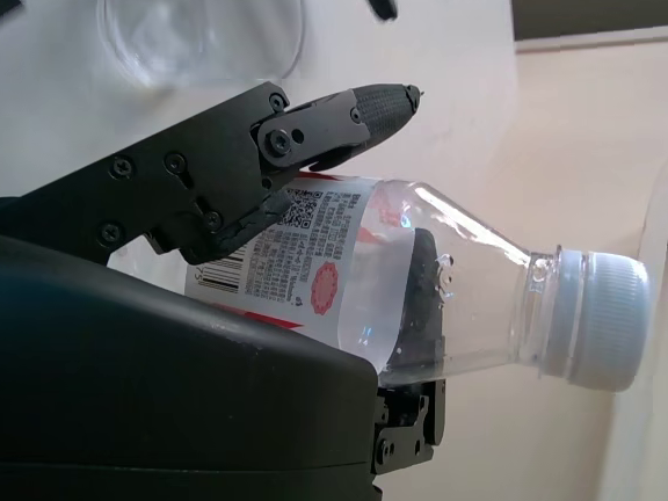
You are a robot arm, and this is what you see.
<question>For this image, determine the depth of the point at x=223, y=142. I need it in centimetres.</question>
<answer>The depth is 9 cm.</answer>
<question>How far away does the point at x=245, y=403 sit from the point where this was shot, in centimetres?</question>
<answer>7 cm from the camera.</answer>
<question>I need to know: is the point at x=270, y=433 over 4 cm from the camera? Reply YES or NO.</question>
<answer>YES</answer>
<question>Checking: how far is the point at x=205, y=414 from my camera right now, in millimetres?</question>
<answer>Roughly 62 mm.</answer>
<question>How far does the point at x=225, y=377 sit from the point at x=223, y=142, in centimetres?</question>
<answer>Straight line: 4 cm.</answer>
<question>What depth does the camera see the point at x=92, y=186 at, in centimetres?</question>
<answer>I'd say 7 cm.</answer>
